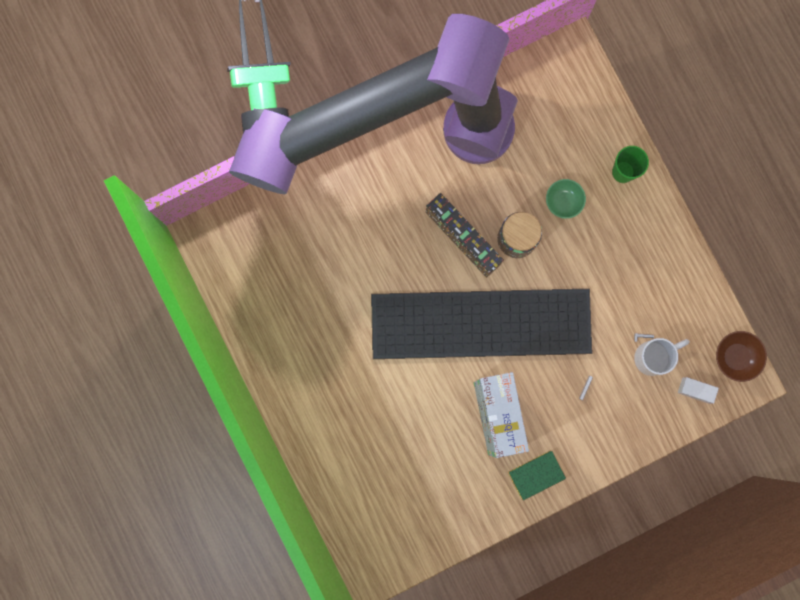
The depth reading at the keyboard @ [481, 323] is 266 cm.
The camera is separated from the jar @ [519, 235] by 258 cm.
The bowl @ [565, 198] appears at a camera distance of 270 cm.
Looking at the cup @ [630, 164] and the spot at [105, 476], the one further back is the spot at [105, 476].
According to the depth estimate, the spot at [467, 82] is 220 cm from the camera.
